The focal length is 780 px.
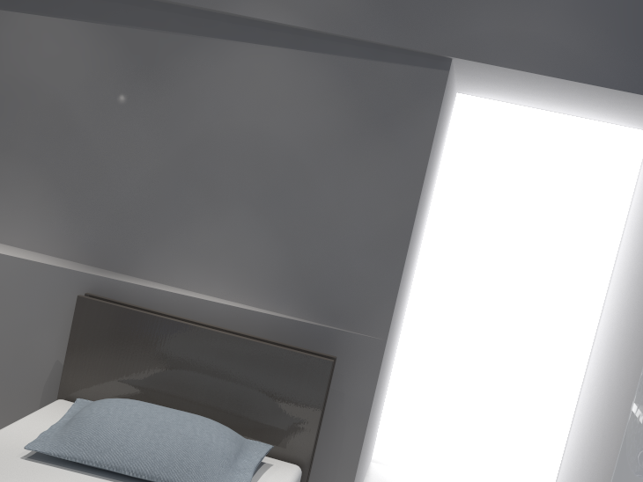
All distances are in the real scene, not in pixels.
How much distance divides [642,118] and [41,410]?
2744 millimetres

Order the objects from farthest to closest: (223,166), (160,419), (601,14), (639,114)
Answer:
(639,114), (223,166), (601,14), (160,419)

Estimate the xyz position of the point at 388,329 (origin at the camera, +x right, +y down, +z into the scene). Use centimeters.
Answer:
(26, 35, 304)

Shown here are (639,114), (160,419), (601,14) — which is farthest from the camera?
(639,114)

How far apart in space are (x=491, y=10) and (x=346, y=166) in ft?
2.55

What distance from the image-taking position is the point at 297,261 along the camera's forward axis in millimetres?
3085

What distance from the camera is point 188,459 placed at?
8.08 feet

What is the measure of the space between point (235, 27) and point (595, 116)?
69.8 inches

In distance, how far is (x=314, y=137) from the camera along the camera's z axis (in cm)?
304

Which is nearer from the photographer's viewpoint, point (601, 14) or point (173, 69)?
point (601, 14)

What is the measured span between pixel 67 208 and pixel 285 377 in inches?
46.3

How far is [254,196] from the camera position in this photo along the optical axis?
310 cm

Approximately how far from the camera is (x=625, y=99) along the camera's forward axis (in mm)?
2990

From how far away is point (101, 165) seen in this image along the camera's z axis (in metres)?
3.21

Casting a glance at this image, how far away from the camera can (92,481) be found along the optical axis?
2.40 m

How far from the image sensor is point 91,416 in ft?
8.43

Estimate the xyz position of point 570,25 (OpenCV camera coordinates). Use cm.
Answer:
(89, -77, 282)

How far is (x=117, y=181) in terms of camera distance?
320 cm

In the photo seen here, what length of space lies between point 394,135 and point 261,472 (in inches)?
52.5

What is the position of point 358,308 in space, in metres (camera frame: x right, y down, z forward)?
(0.14, 0.26, 3.05)

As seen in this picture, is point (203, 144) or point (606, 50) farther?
point (203, 144)

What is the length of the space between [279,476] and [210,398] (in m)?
0.42
